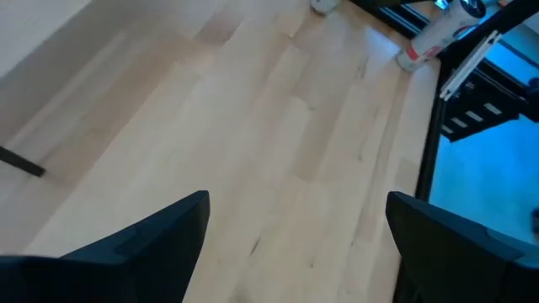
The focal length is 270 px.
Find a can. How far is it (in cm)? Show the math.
Pixel: (413, 55)
Edges: (432, 22), (448, 44)
Size in pixels = sqrt((448 - 432)^2 + (44 - 22)^2) = 27 px
Actual size: about 5.2 cm
Depth = focal length * actual size / size in pixels = 270 * 5.2 / 27 = 52.0 cm
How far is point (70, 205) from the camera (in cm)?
32.6
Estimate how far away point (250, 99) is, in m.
0.447
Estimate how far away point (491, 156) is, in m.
1.831
